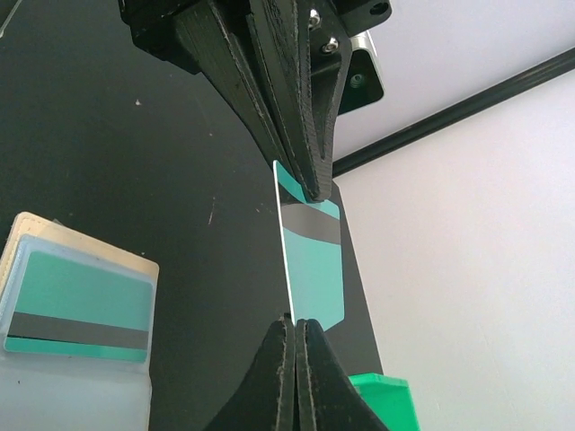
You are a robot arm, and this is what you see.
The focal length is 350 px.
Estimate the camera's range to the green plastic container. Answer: roughly 0.492 m
